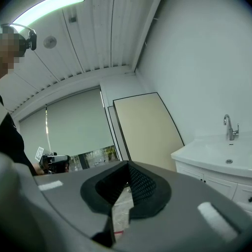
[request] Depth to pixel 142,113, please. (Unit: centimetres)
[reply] 119.4
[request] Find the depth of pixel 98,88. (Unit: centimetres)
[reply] 186.8
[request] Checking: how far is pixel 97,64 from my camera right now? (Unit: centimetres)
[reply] 147.7
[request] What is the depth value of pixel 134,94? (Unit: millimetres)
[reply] 1738
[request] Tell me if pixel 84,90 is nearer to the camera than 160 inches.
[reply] Yes.
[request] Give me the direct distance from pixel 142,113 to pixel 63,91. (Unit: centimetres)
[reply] 212.3
